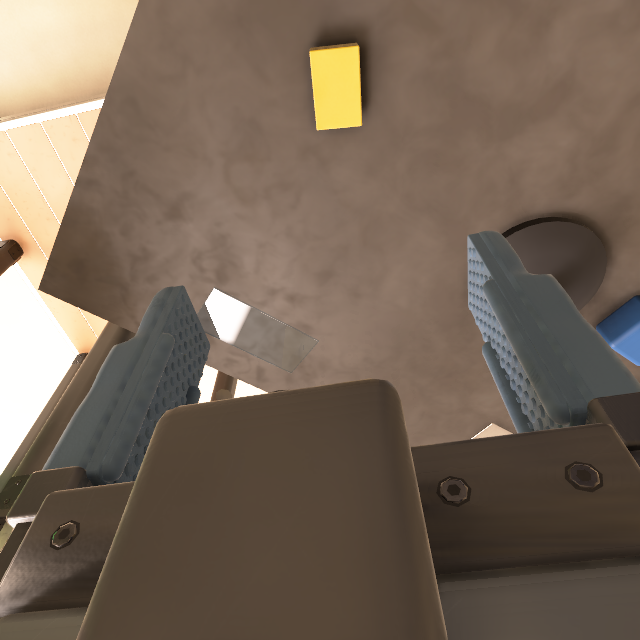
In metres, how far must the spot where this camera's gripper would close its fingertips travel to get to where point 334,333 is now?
0.349

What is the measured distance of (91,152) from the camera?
15.25 inches

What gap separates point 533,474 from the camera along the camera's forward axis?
0.065 m

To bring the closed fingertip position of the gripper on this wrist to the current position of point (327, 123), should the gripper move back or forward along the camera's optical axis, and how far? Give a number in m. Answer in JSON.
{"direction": "forward", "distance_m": 0.198}

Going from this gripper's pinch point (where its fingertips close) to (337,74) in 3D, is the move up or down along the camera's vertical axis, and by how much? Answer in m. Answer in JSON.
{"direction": "up", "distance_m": 0.172}

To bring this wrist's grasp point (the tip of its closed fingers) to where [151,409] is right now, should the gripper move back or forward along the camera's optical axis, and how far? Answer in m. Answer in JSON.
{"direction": "back", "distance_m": 0.038}

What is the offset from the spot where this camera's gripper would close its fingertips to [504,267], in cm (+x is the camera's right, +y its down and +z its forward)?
(4.8, -0.6, -3.3)

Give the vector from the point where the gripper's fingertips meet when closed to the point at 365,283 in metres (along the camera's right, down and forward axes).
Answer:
(0.044, -0.029, 0.309)

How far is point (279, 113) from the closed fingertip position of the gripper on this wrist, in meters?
0.266

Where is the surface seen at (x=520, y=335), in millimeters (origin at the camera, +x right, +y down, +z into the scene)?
(46, 4, 103)

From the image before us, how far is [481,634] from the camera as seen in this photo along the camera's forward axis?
0.165ft

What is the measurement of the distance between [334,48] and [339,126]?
0.174 feet

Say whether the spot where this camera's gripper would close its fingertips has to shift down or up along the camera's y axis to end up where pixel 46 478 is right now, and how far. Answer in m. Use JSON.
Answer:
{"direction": "down", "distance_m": 0.042}

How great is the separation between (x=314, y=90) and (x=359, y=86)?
0.111ft

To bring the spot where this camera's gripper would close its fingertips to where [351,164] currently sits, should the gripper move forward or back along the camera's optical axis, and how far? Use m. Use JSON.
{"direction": "forward", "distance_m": 0.236}

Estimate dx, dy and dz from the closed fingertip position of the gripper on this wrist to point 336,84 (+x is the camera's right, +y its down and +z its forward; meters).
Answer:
(0.010, -0.167, 0.182)

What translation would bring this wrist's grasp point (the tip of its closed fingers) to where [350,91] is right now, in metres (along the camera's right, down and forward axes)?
(0.020, -0.163, 0.185)

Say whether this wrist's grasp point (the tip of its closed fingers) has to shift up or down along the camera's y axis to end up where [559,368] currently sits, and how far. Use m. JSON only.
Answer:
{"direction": "down", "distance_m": 0.019}

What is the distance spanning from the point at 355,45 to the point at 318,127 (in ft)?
0.202

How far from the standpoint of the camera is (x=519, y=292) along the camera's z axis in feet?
0.373
